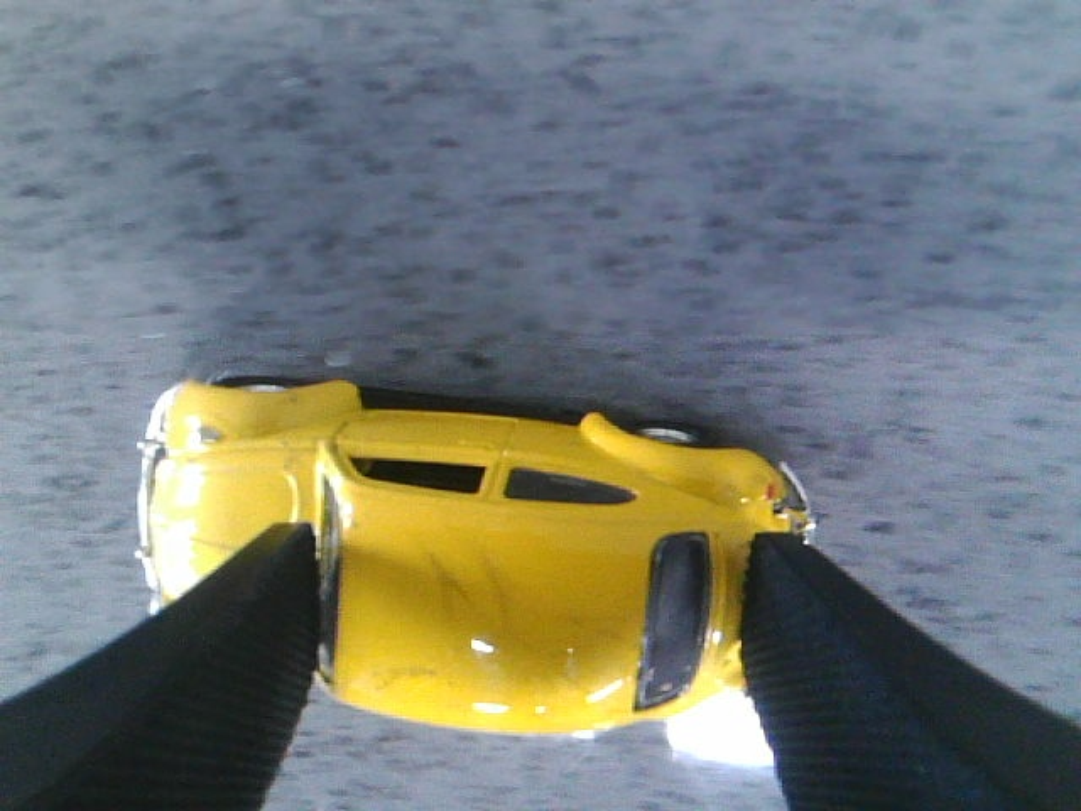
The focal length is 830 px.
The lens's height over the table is 6 inches.
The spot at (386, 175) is 0 inches above the table.
